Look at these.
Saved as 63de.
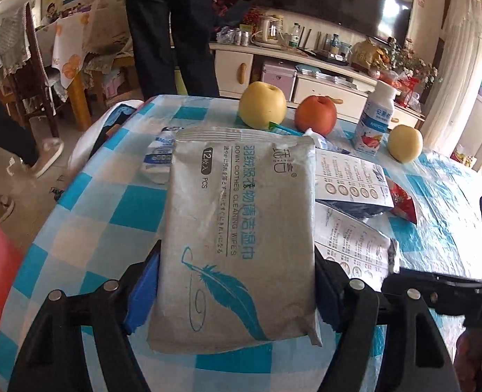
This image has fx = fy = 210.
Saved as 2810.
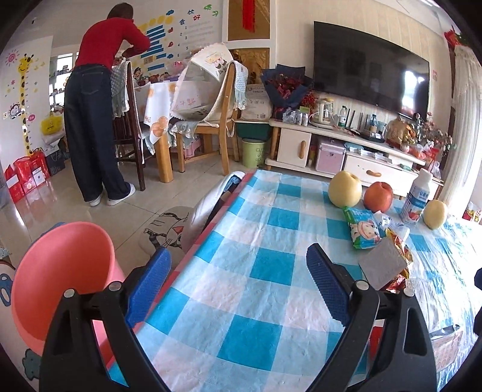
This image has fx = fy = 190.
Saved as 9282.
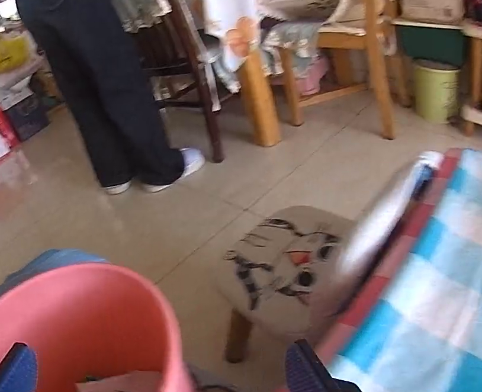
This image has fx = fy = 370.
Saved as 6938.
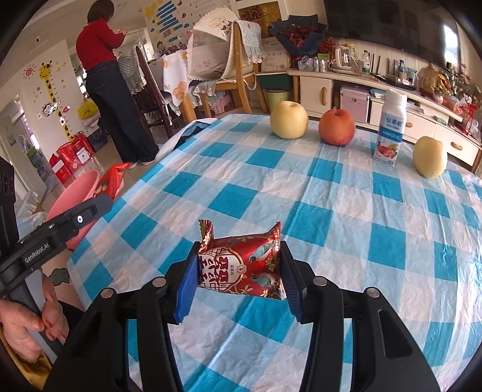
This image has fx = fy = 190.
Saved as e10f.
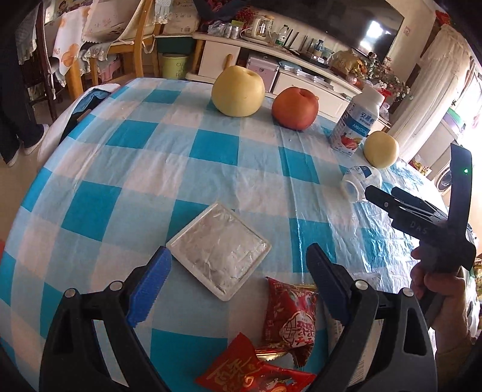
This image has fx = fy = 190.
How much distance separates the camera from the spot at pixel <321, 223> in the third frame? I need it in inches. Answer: Somewhere near 25.1 inches.
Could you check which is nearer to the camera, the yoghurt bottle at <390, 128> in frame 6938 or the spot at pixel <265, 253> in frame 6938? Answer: The spot at pixel <265, 253> in frame 6938 is closer.
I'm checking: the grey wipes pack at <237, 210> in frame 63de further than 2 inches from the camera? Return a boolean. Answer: True
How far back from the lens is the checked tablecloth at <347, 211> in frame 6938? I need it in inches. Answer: 8.6 inches or so.
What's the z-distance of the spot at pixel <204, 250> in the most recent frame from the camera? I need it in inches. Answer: The camera is 5.3 inches from the spot at pixel <204, 250> in the most recent frame.
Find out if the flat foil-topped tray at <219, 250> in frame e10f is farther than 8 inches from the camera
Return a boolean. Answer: False
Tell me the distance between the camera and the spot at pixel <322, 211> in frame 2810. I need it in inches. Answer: The depth is 13.9 inches.
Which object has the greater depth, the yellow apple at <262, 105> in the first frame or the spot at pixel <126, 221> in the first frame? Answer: The more distant is the yellow apple at <262, 105> in the first frame.
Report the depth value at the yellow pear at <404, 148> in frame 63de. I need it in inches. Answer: It's roughly 13.1 inches from the lens.
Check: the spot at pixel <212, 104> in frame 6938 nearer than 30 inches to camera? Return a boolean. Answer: False
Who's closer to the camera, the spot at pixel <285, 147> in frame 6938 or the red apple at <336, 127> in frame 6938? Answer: Should be the red apple at <336, 127> in frame 6938.
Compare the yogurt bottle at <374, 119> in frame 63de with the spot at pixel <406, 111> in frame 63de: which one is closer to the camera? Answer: The yogurt bottle at <374, 119> in frame 63de is closer.
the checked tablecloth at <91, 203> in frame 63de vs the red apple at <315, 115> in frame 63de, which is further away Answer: The red apple, by depth.
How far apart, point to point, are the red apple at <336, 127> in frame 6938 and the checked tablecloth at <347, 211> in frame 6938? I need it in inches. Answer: It's about 6.7 inches.
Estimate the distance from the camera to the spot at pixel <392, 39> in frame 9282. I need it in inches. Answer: It's about 52.3 inches away.
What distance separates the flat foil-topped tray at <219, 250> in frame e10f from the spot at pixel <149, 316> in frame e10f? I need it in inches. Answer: I'd say 3.0 inches.
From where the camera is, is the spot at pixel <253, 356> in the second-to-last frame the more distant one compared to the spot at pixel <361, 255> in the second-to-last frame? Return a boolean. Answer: False
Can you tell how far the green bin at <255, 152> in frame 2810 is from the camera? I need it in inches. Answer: It's roughly 61.9 inches from the lens.
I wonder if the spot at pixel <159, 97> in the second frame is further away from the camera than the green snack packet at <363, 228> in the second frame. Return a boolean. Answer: True
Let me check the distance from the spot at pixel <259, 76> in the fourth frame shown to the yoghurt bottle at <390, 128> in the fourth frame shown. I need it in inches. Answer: About 58.0 inches, straight-line.
